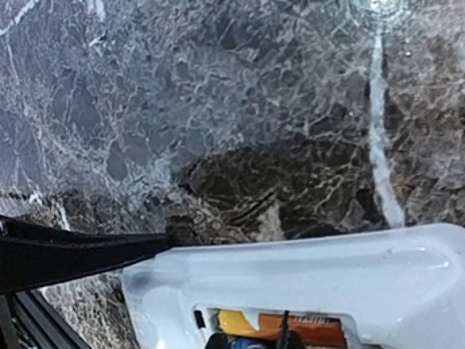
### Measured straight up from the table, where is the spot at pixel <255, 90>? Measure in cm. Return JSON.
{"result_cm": 0.0}

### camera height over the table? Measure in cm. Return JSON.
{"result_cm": 8.9}

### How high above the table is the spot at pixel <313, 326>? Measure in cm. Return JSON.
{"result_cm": 1.7}

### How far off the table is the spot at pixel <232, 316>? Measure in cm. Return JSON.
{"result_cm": 1.9}

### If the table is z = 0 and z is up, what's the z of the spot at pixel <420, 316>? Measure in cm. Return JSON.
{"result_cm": 1.7}

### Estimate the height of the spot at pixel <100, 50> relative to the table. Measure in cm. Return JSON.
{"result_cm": 0.0}

